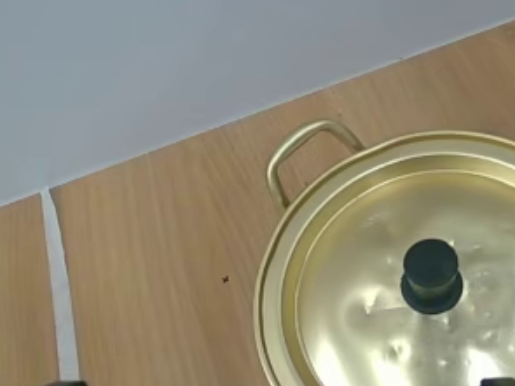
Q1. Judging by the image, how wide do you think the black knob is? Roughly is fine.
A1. Just about 1 in.

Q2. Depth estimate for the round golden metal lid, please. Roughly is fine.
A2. Close to 12 in.

